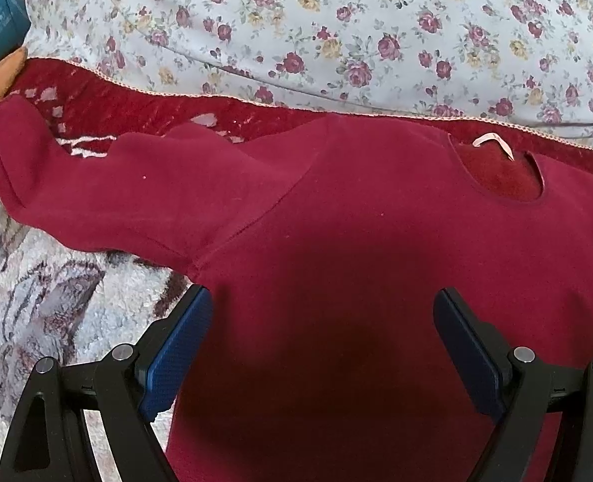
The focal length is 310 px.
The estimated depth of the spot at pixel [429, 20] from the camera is 253 mm.
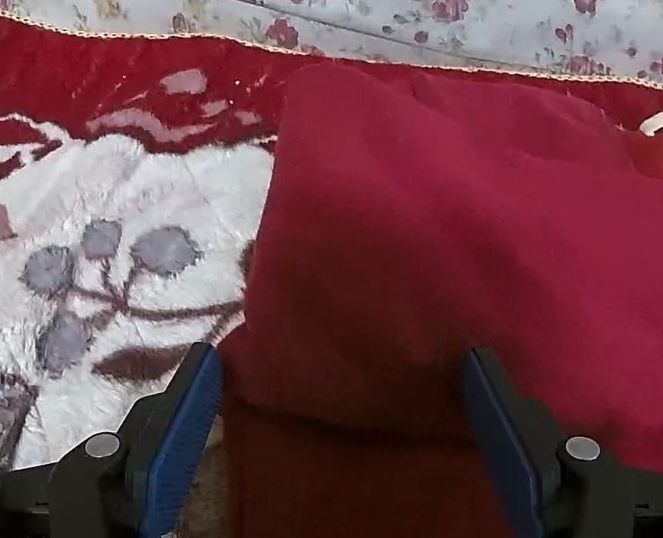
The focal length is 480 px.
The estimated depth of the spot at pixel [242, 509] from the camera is 112 mm.
